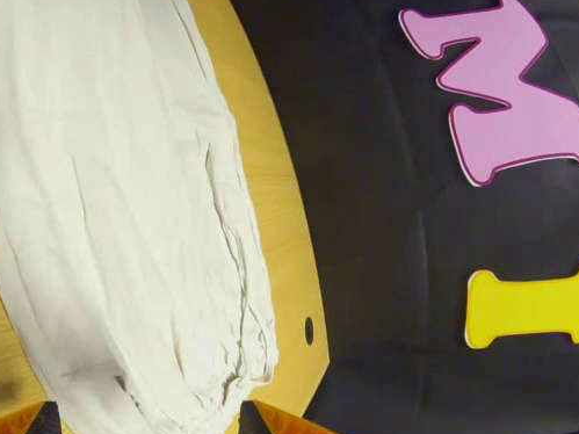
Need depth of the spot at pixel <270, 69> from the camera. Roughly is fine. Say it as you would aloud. Seventy-eight centimetres
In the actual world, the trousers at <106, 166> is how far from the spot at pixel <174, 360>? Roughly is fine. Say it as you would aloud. Eighteen centimetres
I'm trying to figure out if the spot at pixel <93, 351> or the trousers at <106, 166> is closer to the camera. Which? The spot at pixel <93, 351>
